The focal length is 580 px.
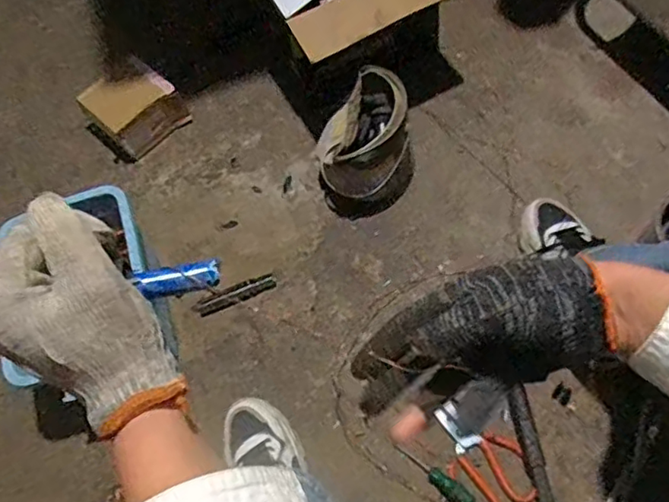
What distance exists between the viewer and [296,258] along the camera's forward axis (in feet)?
3.06

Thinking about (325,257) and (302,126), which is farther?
(302,126)

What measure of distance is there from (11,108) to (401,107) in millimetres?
796

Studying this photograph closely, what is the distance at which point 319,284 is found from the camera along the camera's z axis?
911mm

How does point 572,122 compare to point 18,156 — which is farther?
point 18,156

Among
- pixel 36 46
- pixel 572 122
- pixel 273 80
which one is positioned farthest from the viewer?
pixel 36 46

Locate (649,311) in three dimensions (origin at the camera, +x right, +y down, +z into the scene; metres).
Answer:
(0.183, 0.035, 0.329)

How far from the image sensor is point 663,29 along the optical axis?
0.86 metres

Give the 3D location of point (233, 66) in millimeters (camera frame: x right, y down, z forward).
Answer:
(-186, -342, 1093)

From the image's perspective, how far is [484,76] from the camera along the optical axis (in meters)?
1.02

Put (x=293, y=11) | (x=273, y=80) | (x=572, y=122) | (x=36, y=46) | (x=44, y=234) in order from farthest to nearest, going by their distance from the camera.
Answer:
(x=36, y=46), (x=273, y=80), (x=572, y=122), (x=293, y=11), (x=44, y=234)

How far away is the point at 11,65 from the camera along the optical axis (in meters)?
1.21

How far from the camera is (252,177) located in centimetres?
101.1

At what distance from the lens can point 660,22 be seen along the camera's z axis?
2.794ft

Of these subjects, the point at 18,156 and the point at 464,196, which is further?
the point at 18,156

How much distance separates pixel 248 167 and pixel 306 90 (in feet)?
0.63

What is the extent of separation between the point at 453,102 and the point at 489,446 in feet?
1.85

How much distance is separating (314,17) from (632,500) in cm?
78.9

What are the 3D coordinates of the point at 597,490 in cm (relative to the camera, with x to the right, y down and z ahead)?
(34.0, 30.9, 73.5)

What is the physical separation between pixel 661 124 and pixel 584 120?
0.398ft

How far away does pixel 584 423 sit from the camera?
0.76 m

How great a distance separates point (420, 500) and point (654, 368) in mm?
510

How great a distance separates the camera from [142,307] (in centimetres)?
30.5
